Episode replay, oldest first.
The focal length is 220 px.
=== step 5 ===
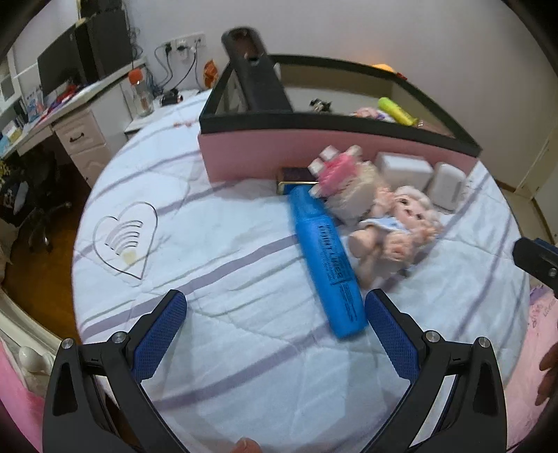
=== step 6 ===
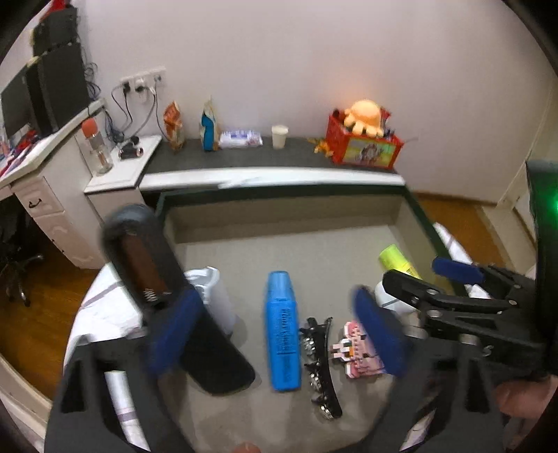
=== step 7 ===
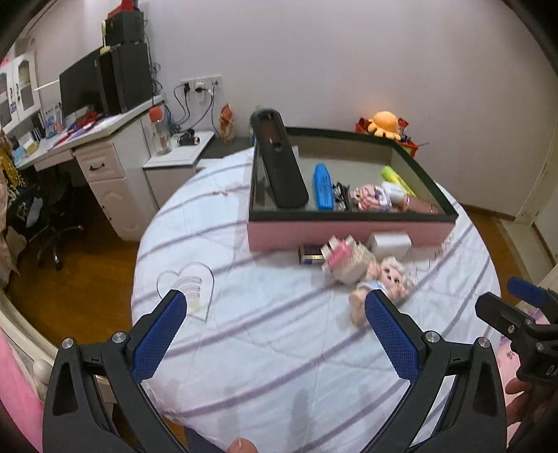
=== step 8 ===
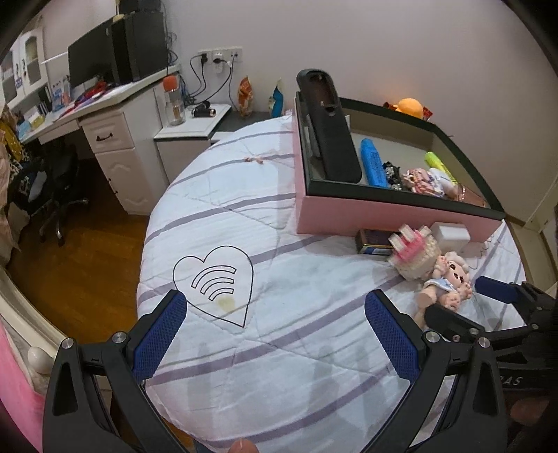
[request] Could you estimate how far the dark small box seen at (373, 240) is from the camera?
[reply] 17.6 cm.
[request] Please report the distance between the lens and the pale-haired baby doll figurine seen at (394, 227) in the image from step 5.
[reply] 10.8 cm.
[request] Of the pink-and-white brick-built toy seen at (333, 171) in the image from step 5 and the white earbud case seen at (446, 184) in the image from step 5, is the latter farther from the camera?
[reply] Yes.
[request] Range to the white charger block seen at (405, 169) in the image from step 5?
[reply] 13.8 cm.
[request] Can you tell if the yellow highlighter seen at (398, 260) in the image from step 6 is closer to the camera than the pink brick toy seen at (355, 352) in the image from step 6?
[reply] No.
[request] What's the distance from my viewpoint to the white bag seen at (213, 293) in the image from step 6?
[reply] 13.6 cm.
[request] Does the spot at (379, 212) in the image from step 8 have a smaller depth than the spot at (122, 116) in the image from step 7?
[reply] Yes.
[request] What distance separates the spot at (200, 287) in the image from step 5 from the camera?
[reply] 11.9 cm.
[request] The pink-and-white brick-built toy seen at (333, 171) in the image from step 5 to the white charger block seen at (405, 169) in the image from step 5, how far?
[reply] 6.6 cm.
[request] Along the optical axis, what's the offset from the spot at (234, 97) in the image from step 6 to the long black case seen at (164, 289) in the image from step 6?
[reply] -72.8 cm.
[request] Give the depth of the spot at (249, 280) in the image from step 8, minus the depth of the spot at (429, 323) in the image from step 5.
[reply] 5.6 cm.
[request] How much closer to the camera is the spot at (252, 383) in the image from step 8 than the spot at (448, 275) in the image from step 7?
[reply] 10.0 cm.
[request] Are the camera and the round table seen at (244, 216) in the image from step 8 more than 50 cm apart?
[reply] No.
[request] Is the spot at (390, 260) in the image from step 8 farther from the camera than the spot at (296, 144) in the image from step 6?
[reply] No.
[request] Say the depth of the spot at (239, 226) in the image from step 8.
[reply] 19.1 cm.
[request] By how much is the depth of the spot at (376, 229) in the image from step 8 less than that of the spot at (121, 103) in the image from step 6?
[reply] 52.9 cm.
